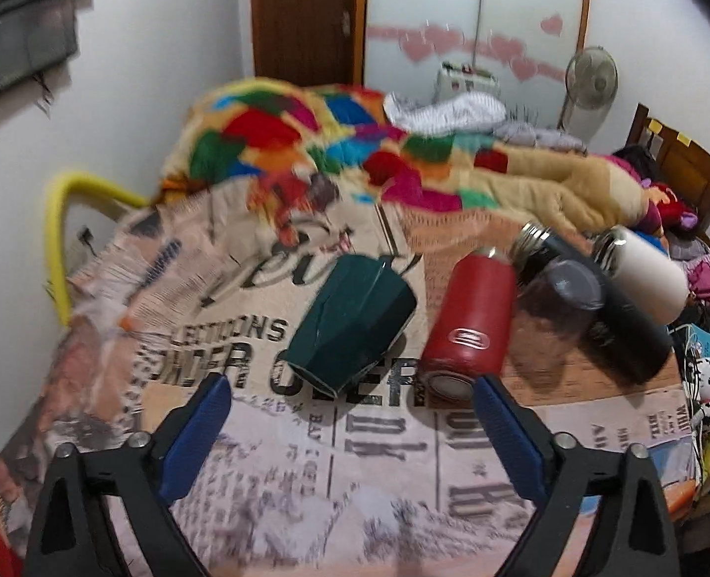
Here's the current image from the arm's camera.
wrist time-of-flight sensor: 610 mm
Which is nearer to us in this shot, the red flask at pixel (473, 321) or the colourful patchwork blanket at pixel (351, 140)? red flask
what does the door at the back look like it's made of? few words Brown wood, by the look of it
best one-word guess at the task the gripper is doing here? Grasping
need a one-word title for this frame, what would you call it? Drinkware
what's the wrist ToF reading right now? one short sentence The wrist time-of-flight sensor reads 610 mm.
Please tell me the depth of the dark green faceted cup at pixel (353, 321) as seen from the camera. Give it in centimetres. No need to be exact. Just the number. 19
